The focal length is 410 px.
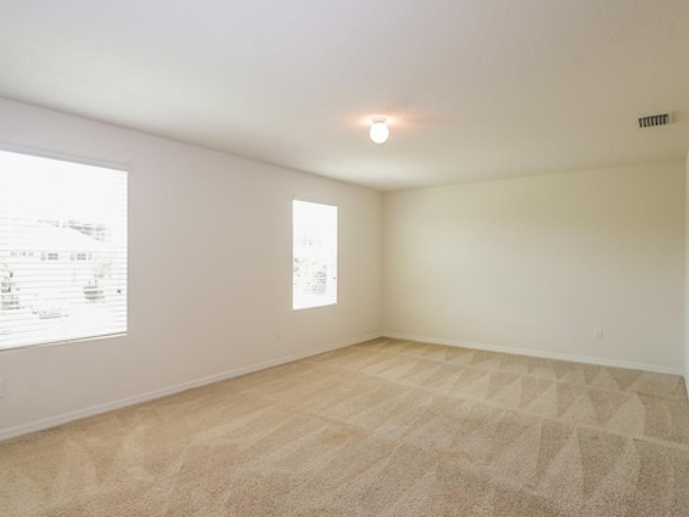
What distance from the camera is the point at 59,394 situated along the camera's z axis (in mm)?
3424

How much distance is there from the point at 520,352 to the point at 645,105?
3.59m

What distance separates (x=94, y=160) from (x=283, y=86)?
1.95 meters

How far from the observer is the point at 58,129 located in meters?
3.41

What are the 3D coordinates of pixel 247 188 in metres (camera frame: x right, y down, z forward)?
(-1.13, -0.82, 4.85)

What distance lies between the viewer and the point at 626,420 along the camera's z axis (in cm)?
330

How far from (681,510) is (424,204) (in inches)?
196

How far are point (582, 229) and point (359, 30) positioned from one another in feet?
14.2

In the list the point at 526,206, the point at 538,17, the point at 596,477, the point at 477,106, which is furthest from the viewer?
the point at 526,206

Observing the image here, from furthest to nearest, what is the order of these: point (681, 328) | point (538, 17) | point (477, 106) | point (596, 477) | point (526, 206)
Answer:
point (526, 206), point (681, 328), point (477, 106), point (596, 477), point (538, 17)

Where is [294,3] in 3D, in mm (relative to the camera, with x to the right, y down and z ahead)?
(-225, -1178, 1887)

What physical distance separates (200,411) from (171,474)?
1.05 m

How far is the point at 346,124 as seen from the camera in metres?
3.53

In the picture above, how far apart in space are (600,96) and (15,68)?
3.91 metres

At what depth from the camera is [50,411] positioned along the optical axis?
11.1 ft

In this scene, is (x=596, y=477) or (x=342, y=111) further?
(x=342, y=111)

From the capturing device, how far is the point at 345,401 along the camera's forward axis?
386 centimetres

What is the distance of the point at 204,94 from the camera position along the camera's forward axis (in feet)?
9.72

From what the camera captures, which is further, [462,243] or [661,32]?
[462,243]

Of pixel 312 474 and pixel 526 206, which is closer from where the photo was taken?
pixel 312 474

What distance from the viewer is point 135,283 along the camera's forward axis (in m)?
3.87

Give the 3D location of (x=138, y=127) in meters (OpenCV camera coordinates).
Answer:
(-1.85, -1.19, 3.76)

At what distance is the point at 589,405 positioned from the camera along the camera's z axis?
3.63 m
